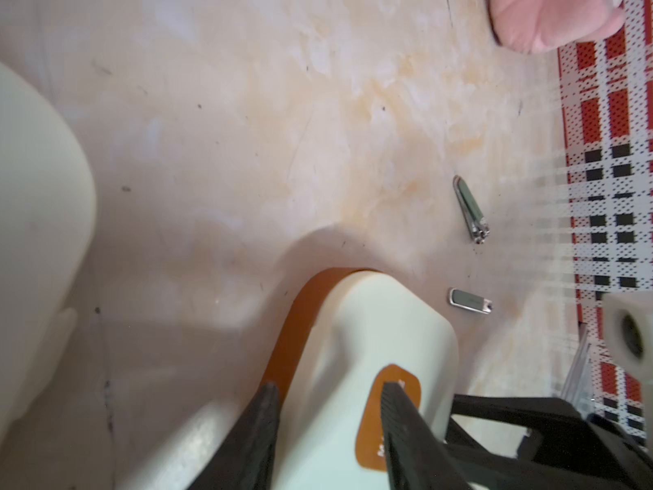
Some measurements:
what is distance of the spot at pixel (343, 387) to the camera I'd say 4.0in.
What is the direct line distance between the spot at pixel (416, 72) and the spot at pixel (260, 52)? That's roughly 4.5in.
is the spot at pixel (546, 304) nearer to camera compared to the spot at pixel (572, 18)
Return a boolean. False
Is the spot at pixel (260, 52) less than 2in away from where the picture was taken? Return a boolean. False
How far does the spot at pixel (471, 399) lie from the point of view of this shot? 6.6in.
